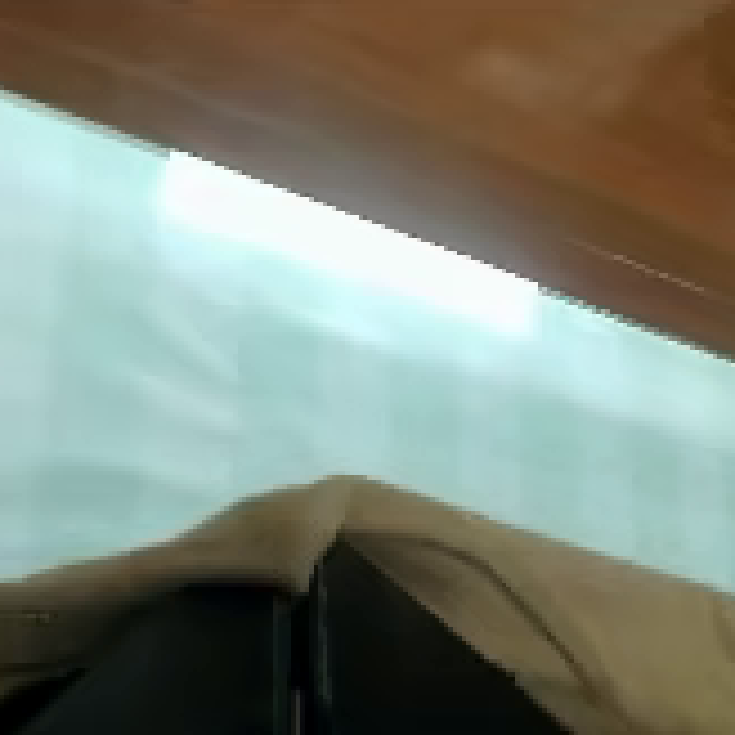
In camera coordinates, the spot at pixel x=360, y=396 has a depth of 0.456 m.
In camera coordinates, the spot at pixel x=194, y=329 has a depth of 0.417 m.
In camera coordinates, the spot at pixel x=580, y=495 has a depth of 0.520 m.
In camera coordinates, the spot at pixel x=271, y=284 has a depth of 0.446 m.
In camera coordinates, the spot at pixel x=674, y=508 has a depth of 0.559 m.
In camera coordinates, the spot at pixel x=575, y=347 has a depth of 0.550 m.
